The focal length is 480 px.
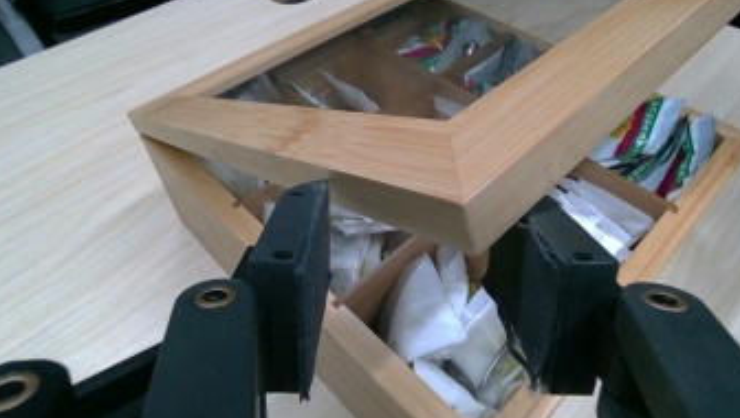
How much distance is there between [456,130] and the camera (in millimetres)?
99

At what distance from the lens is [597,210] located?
232mm

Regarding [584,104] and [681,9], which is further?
[681,9]

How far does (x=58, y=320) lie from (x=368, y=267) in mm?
182

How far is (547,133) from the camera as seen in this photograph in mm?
88

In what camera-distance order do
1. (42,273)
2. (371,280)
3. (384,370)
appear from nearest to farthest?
(384,370) → (371,280) → (42,273)

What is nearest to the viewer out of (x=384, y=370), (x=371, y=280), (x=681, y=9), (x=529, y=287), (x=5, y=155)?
(x=529, y=287)

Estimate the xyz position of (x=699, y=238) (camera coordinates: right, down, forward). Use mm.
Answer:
(203, 18, 291)

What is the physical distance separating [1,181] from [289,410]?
0.27 metres

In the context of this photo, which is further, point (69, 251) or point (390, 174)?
point (69, 251)

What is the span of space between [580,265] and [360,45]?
27.4cm

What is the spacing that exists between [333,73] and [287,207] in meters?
0.23

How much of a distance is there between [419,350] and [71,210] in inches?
10.24

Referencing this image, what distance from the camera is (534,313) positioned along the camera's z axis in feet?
0.27

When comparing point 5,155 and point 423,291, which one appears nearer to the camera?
point 423,291

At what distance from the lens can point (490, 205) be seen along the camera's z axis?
0.08 m

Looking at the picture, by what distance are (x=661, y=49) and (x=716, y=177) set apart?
144 millimetres

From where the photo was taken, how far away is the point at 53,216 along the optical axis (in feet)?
1.03

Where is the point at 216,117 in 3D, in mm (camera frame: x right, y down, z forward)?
(-63, -38, 196)

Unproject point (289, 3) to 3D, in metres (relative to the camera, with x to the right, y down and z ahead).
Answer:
(-0.088, -0.225, 0.517)

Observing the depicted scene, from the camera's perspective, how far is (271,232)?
0.08 m

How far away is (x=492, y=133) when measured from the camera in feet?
0.31

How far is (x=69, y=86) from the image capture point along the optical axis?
0.41 metres
